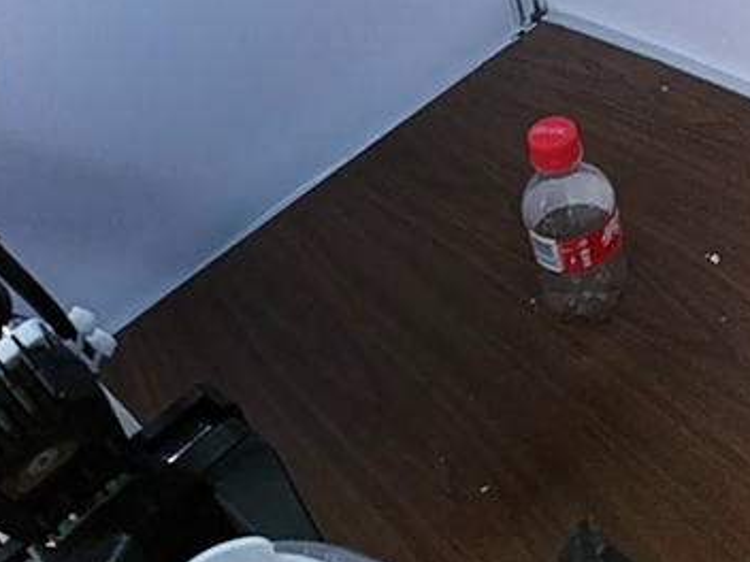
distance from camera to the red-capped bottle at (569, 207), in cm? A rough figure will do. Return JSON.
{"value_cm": 43}

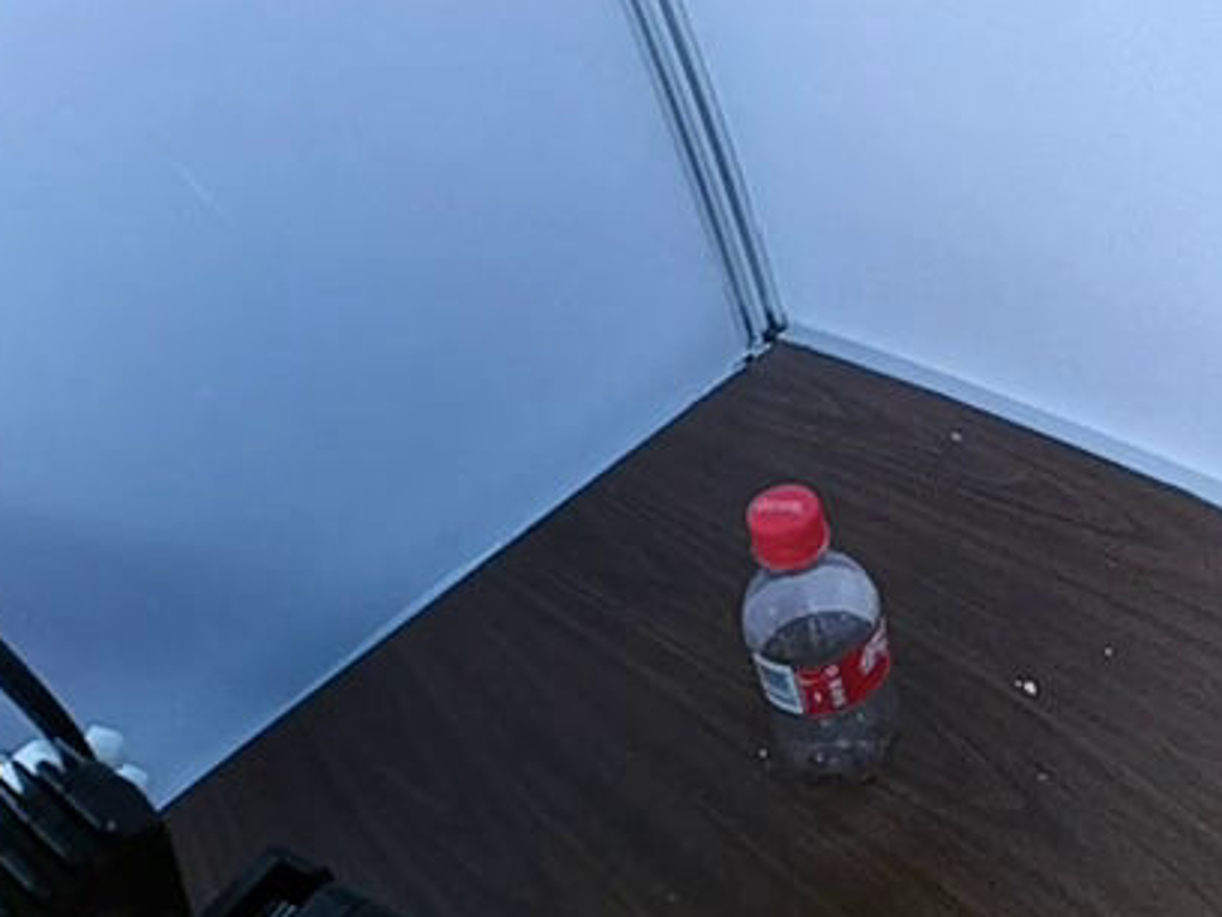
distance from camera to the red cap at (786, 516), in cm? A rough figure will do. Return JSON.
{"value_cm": 38}

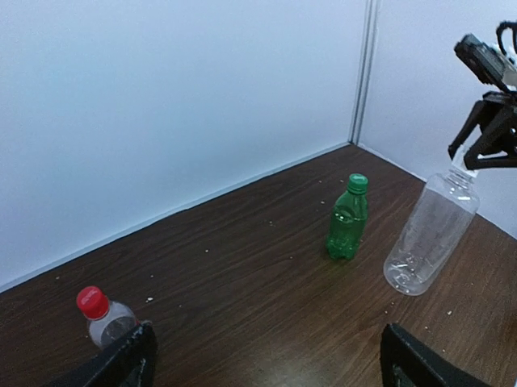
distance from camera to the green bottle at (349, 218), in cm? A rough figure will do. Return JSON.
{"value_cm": 41}

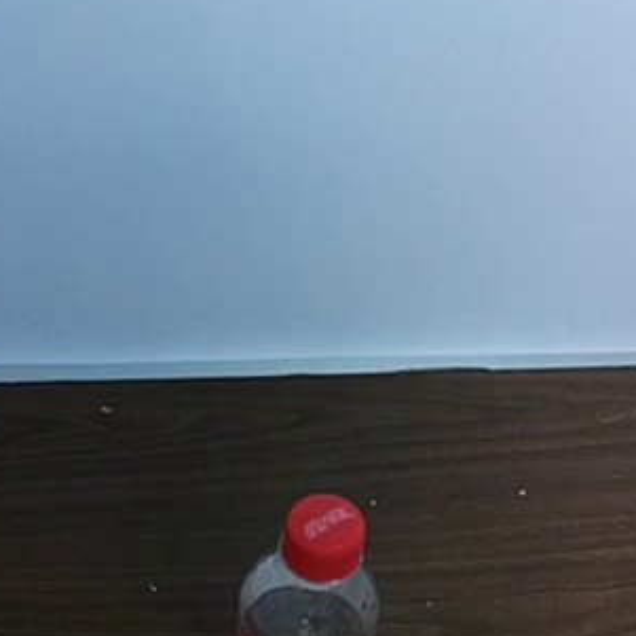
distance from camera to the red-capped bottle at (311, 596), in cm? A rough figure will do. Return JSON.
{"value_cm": 27}

